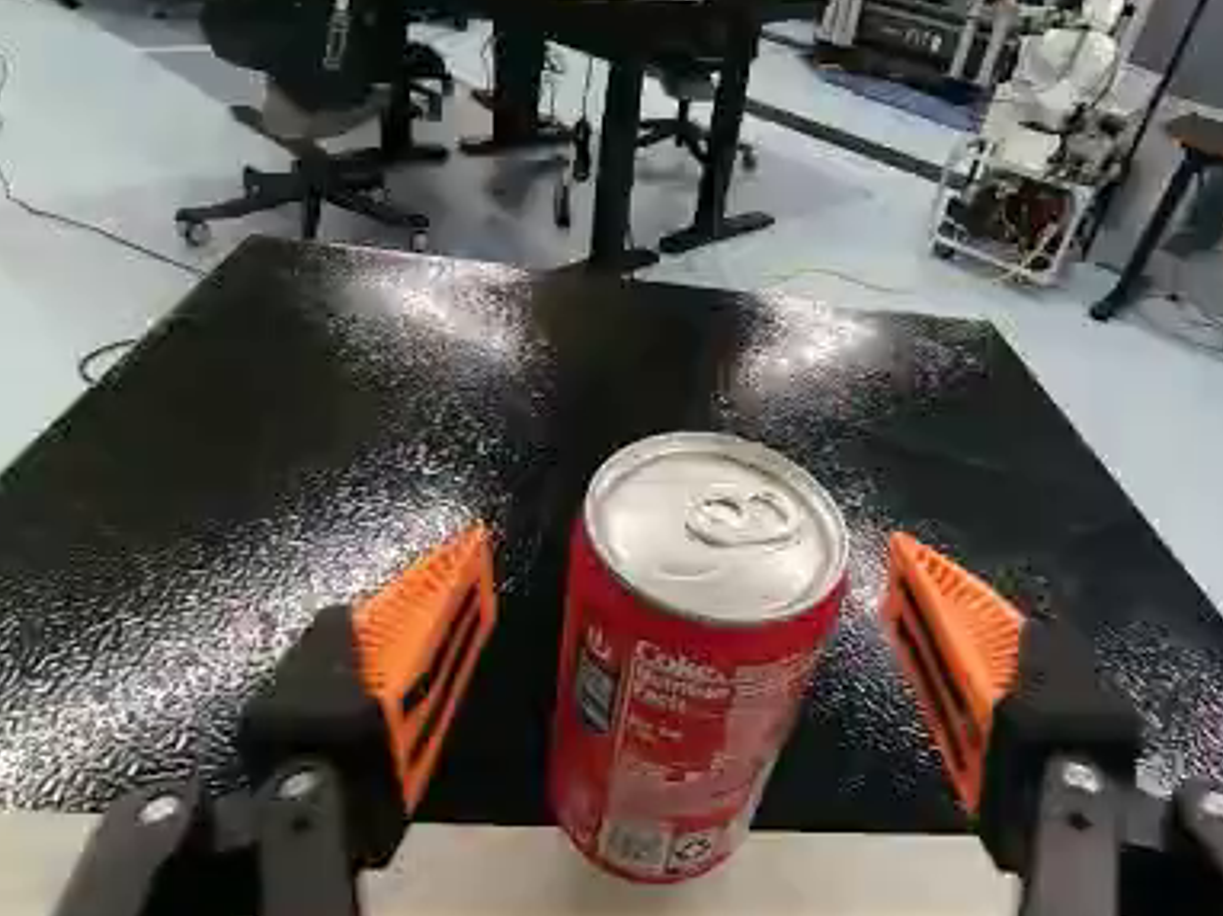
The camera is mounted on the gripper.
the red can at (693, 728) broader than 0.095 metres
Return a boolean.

false

